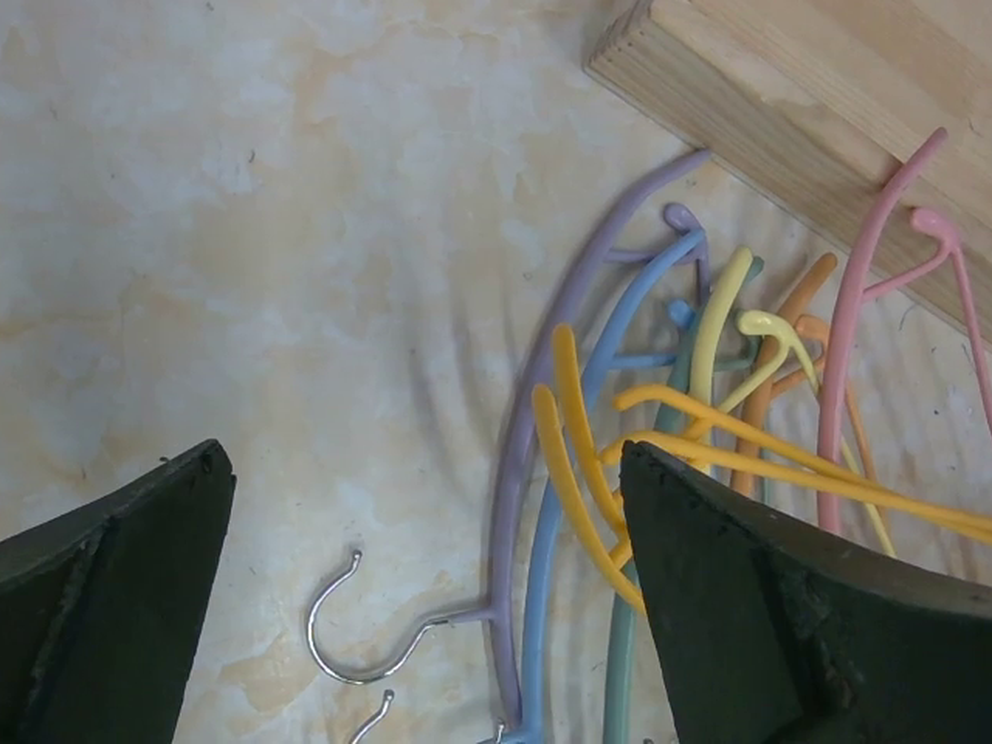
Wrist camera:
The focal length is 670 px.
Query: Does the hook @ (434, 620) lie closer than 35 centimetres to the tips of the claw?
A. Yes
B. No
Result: A
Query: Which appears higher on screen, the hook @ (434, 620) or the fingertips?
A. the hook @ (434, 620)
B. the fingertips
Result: B
